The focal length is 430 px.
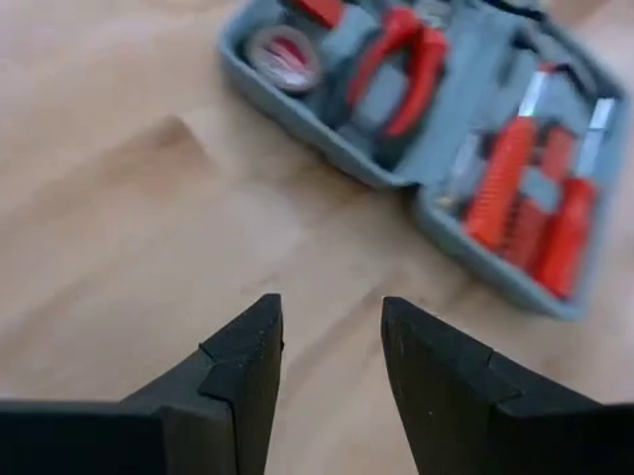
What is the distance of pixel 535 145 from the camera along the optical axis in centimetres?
27.8

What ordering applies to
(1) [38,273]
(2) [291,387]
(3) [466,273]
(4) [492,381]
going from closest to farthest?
(4) [492,381] < (1) [38,273] < (2) [291,387] < (3) [466,273]

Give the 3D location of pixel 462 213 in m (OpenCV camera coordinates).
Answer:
(0.080, -0.014, 0.243)

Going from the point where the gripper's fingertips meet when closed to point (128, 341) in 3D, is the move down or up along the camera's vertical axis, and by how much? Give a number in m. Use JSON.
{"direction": "down", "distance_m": 0.023}

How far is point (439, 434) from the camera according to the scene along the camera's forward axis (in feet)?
0.249

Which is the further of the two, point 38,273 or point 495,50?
point 495,50

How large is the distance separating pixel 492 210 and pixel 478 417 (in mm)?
200

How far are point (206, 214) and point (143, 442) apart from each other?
0.567ft

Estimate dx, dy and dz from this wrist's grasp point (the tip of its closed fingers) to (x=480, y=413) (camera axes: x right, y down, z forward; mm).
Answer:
(20, 5, -47)

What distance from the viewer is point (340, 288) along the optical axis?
0.725 ft

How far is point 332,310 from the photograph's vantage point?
0.216 metres

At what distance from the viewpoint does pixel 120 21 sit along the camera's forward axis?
0.682ft

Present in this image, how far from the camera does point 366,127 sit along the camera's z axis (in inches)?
9.08

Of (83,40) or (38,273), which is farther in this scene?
(83,40)

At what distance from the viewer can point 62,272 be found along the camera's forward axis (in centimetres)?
17.0

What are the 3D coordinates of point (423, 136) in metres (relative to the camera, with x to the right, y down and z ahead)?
(0.058, -0.056, 0.241)

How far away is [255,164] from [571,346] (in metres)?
0.228

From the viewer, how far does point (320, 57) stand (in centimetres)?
23.5

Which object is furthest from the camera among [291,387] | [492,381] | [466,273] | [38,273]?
[466,273]

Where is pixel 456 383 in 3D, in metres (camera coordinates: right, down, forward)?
(0.022, 0.023, 0.069)

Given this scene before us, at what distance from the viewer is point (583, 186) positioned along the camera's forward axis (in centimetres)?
27.8

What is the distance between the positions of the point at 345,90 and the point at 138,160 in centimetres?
11.3

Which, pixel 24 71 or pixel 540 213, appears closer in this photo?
pixel 24 71

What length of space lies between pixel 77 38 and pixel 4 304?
127 millimetres

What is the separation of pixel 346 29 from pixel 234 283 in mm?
161

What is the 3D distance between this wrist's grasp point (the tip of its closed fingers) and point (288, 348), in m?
0.099

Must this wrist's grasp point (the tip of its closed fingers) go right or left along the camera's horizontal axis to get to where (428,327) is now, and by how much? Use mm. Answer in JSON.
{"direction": "right", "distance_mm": 19}
